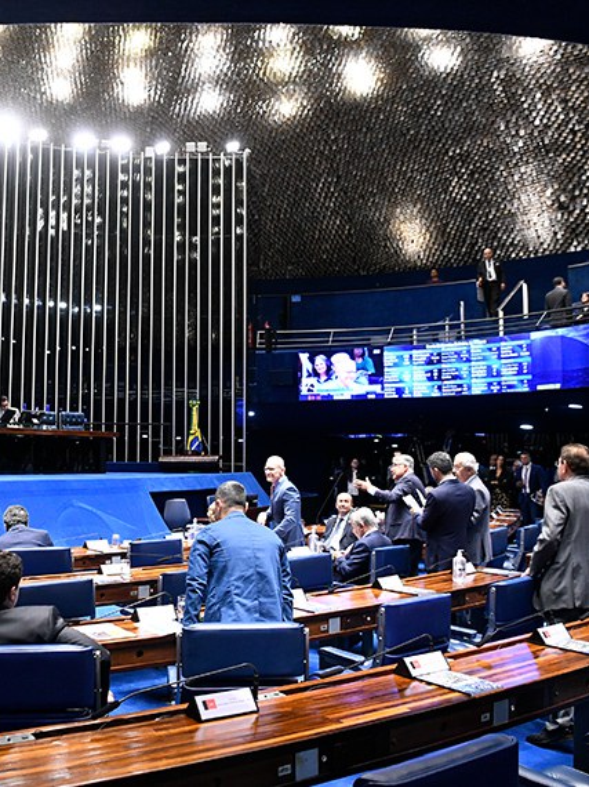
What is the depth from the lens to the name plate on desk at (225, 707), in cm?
262.5
